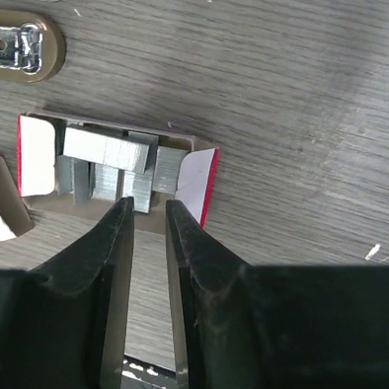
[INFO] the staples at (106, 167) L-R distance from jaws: Left: 18 millimetres
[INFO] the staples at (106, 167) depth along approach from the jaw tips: 20 millimetres
